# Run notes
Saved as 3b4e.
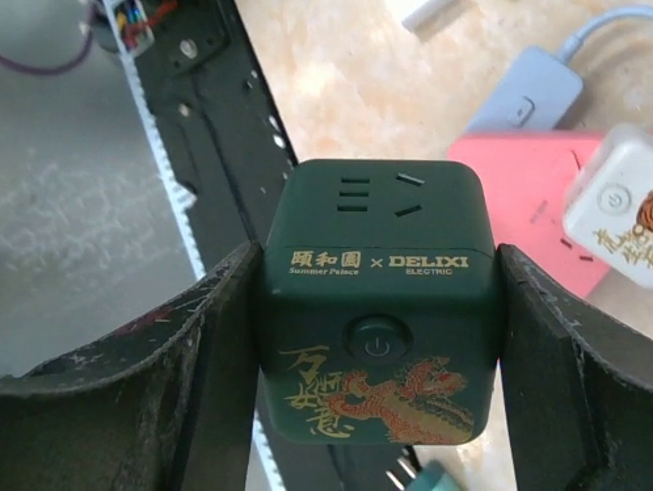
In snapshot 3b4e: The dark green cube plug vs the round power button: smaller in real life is the round power button.
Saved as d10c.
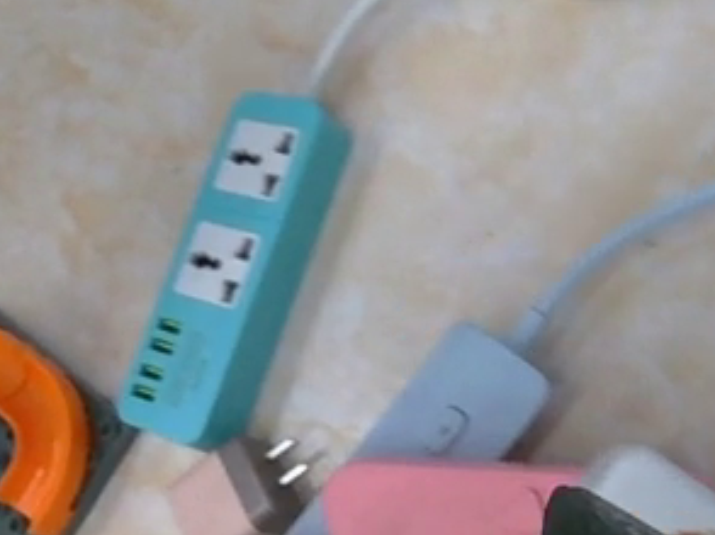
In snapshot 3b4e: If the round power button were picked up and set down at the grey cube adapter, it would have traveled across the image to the right.
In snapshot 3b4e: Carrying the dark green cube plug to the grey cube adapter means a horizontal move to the right in the frame.
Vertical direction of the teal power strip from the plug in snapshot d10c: up
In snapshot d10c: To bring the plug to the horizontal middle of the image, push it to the right.
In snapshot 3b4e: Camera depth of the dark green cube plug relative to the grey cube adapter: closer.
